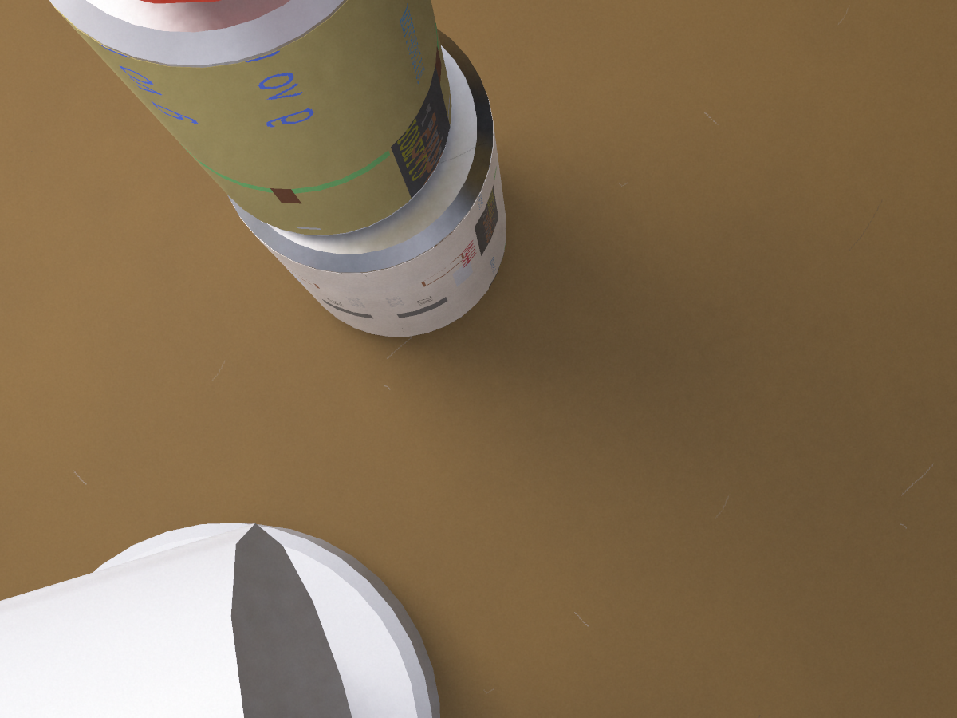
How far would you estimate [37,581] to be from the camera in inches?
16.58

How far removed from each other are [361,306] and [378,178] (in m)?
0.089

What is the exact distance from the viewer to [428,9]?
0.258m

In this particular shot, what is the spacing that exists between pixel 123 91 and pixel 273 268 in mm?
87

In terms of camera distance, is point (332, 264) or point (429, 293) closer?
point (332, 264)

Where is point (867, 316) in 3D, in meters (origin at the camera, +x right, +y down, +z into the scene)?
(0.132, -0.014, 0.418)

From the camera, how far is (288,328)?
42.9cm

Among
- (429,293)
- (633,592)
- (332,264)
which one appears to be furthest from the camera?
(633,592)

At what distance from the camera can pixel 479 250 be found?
1.204 feet

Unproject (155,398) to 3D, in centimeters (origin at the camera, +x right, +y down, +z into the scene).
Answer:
(-11.2, 1.4, 42.8)

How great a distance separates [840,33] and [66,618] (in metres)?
0.328

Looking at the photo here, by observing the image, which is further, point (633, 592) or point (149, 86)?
point (633, 592)

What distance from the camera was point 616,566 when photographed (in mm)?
411

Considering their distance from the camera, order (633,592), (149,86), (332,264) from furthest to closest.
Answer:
1. (633,592)
2. (332,264)
3. (149,86)

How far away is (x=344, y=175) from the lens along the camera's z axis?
0.272m

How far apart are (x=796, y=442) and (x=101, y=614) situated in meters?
0.251

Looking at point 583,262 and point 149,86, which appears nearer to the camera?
point 149,86

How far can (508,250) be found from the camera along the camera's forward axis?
429 millimetres

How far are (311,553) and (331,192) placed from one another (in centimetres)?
14.4

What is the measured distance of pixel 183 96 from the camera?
21.9 cm

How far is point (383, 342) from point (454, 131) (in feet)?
0.396

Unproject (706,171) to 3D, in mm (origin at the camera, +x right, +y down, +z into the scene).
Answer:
(80, -65, 429)

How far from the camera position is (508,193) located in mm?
432
